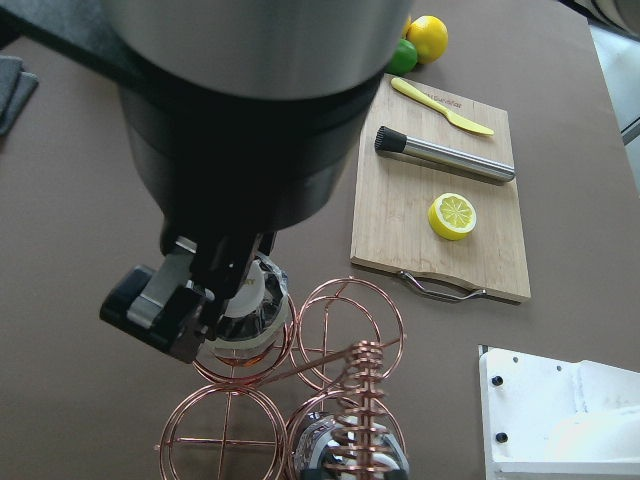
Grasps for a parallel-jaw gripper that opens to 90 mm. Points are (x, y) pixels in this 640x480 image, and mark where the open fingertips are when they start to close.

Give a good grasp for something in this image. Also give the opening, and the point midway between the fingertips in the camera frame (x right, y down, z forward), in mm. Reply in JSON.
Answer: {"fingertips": [[426, 198], [472, 241]], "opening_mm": 80, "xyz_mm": [167, -30, 604]}

